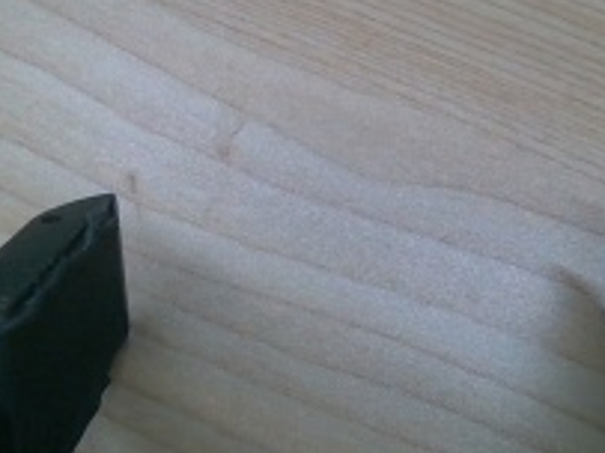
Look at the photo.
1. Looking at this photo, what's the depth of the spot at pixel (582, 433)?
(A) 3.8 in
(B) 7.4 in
(A)
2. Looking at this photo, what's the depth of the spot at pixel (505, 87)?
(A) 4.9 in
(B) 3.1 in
(A)
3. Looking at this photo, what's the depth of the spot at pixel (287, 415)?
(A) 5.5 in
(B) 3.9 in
(B)
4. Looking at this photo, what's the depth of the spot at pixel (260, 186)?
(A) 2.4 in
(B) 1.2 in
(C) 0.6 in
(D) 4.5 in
(D)
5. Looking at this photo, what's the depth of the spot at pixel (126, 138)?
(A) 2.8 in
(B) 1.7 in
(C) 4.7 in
(C)
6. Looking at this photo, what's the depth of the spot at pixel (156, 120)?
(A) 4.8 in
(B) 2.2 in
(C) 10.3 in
(A)
